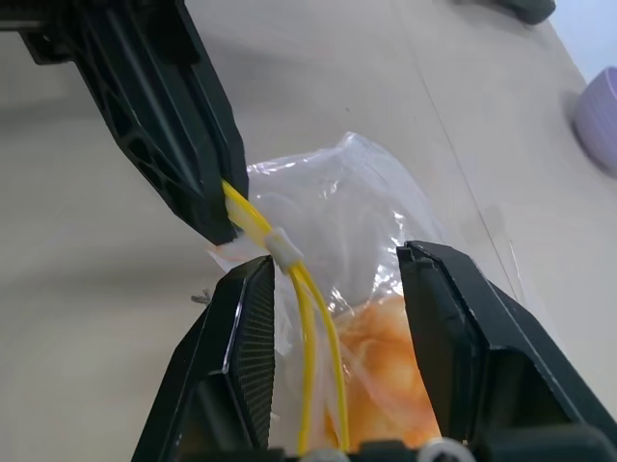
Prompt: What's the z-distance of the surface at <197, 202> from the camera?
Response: Roughly 9.8 cm from the viewpoint.

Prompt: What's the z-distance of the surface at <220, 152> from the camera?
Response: Roughly 10.3 cm from the viewpoint.

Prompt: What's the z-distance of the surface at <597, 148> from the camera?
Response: Roughly 39.6 cm from the viewpoint.

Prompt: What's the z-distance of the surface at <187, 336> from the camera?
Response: Roughly 6.9 cm from the viewpoint.

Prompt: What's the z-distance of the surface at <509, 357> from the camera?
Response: Roughly 5.9 cm from the viewpoint.

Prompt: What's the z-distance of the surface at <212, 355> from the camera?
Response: Roughly 6.3 cm from the viewpoint.

